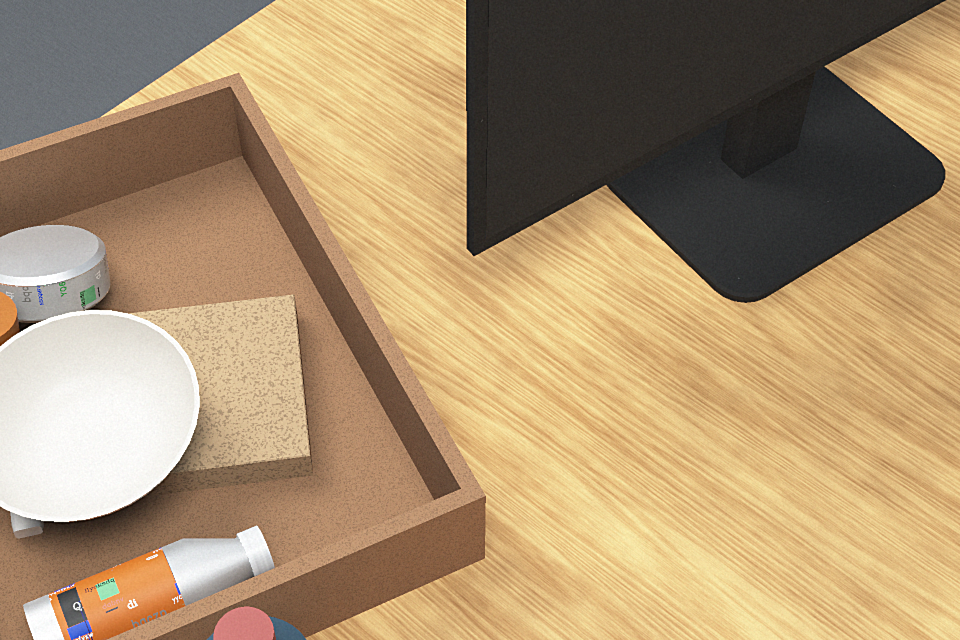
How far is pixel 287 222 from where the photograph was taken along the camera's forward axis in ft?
3.524

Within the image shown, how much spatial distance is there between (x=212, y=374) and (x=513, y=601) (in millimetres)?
249

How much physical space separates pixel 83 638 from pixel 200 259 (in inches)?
12.61

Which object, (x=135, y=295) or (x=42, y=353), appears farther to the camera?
(x=135, y=295)

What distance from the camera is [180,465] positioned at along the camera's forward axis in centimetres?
94.4

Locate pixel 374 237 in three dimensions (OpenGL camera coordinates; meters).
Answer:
(-0.077, 0.060, -1.098)

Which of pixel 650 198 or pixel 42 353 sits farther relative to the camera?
pixel 650 198

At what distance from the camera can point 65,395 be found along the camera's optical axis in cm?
96.5

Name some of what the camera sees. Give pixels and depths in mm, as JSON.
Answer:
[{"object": "can", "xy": [53, 271], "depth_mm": 997}, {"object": "monitor", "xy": [663, 88], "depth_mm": 954}]

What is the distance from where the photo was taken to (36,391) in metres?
0.958

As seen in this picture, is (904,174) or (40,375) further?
(904,174)

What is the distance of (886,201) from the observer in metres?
1.109

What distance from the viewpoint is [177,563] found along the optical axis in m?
0.874

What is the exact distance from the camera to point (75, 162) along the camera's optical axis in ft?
3.516

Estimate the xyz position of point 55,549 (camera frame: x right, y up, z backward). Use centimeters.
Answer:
(-26.4, -14.3, -93.5)

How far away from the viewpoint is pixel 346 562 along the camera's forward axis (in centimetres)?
85.8

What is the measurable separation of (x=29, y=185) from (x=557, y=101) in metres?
0.407

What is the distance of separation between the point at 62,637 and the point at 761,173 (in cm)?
60.0
